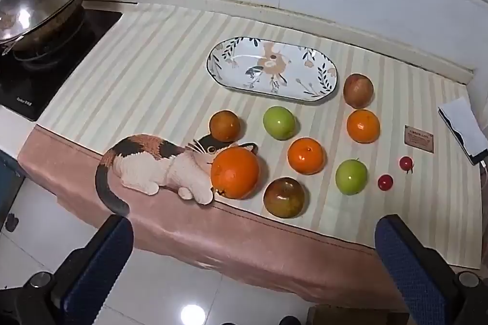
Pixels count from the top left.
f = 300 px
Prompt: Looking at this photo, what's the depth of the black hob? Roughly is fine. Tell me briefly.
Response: Somewhere near 60 centimeters.

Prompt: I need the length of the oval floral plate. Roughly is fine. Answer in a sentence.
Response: It comes to about 28 centimeters.

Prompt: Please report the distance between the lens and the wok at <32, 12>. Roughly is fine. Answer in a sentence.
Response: The camera is 52 centimeters from the wok at <32, 12>.

